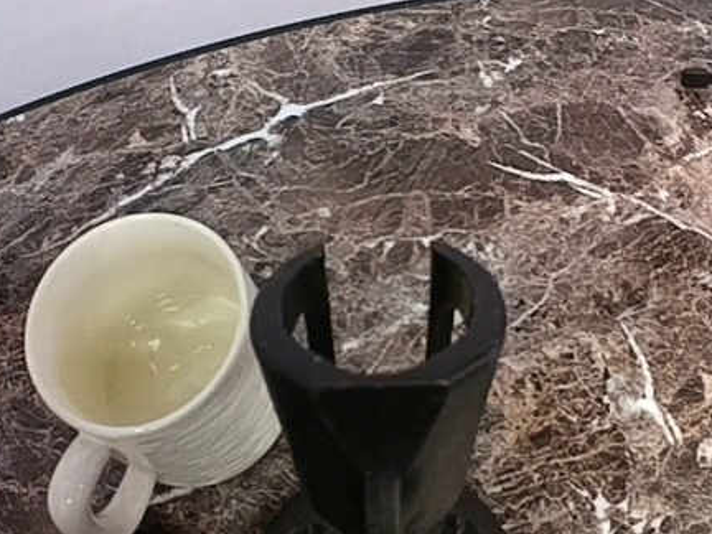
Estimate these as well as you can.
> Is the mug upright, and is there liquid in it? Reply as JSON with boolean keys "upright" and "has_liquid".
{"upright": true, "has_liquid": true}
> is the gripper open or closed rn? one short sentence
Can't tell, no gripper fingers are clearly visible in this view.
> Judging by depth only, is the mug at [155, 346] nearer to the viewer than point [424, 15]?
Yes
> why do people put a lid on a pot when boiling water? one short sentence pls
A lid traps heat and steam, so the water boils faster and uses less energy.
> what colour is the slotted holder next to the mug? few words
Black
